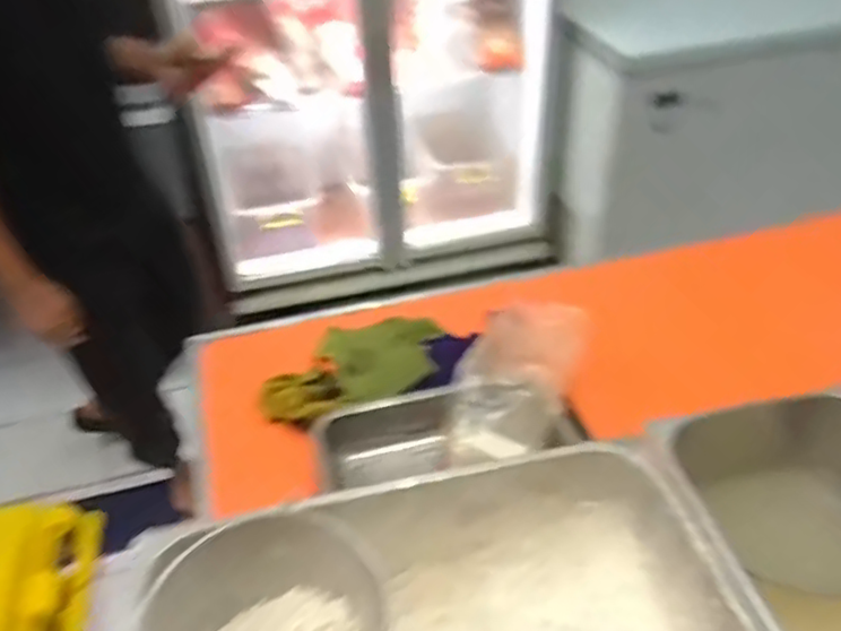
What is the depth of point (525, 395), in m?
0.966
